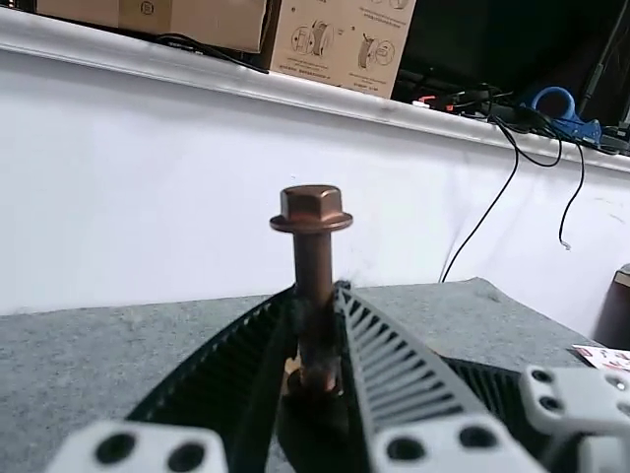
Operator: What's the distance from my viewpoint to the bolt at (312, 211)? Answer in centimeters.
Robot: Around 10.9 centimeters.
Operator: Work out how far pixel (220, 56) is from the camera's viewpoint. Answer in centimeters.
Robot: 40.6 centimeters from the camera.
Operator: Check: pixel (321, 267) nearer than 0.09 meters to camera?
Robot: no
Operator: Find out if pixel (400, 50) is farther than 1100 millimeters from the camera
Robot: no
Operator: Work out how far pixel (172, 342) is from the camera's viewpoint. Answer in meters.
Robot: About 0.426 meters.
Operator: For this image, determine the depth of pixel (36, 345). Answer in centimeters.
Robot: That's 38.3 centimeters.
